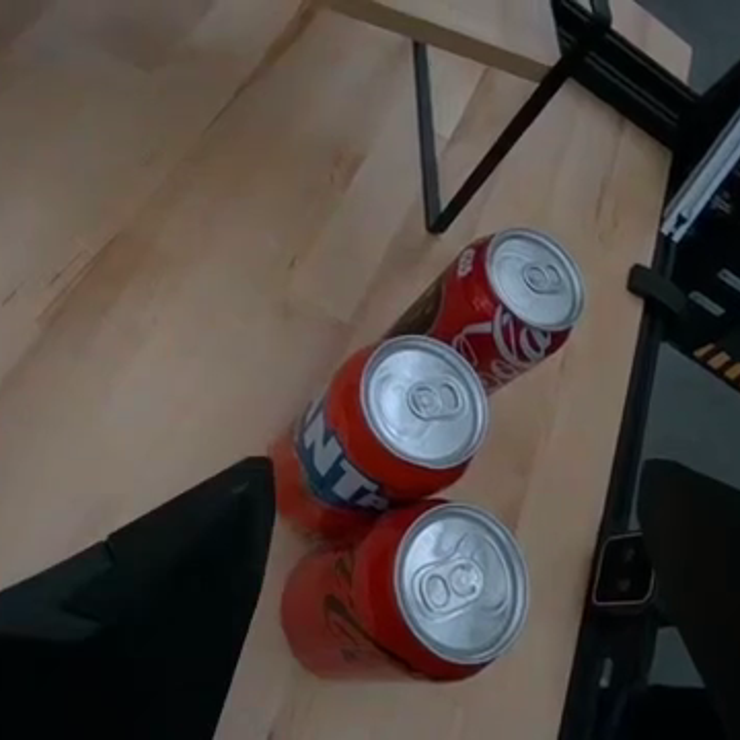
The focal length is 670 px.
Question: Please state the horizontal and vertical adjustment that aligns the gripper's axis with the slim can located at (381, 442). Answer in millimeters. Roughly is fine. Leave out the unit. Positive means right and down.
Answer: (-18, 49)

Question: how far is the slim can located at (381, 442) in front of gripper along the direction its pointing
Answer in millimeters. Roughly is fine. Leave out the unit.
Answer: 122

